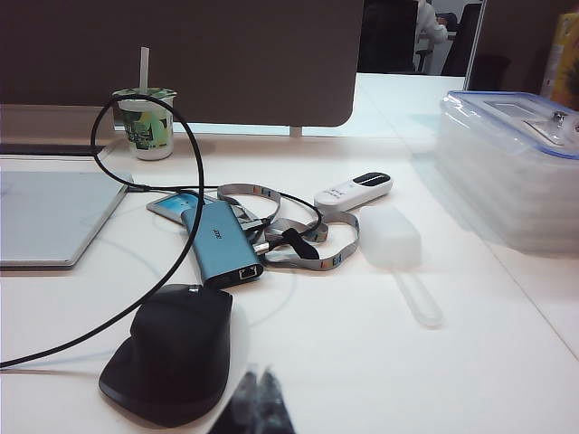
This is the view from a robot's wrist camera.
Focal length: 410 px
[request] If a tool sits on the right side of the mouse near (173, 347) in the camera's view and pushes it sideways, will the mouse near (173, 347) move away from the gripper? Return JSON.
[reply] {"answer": "yes"}
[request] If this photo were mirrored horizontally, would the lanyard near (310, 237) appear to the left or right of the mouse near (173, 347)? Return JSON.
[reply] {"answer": "left"}
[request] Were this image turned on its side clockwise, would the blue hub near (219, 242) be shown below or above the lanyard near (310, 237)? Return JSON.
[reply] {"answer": "above"}
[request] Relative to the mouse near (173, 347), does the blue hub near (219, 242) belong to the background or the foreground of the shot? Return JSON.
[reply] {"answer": "the background"}
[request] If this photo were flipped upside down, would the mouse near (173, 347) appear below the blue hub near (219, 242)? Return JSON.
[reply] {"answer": "no"}
